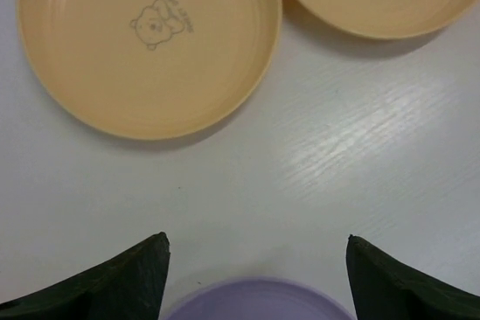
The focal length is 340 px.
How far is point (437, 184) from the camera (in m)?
0.291
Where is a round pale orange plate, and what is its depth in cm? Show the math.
Location: (144, 65)
Opposite edges: (31, 65), (267, 65)
Span in the image = 267 - 31 = 236 px
Physical span ≈ 17.9 cm
Depth = focal length * physical span / span in the image = 340 * 17.9 / 236 = 25.8 cm
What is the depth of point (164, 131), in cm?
27.0
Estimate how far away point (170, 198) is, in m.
0.283
